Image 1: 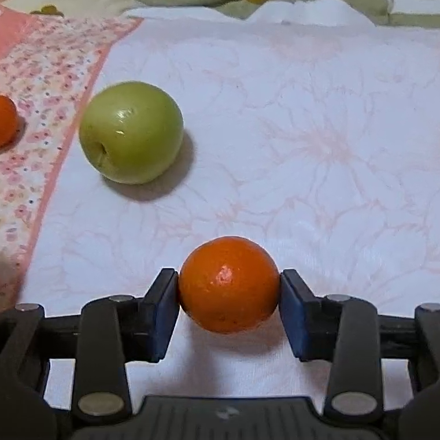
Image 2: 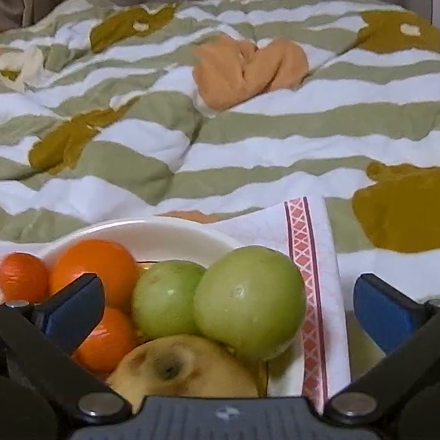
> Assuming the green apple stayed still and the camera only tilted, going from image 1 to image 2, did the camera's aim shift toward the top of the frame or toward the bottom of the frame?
Toward the top of the frame
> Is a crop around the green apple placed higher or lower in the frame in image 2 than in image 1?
Lower
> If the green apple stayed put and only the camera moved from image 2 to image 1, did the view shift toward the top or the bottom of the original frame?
The bottom
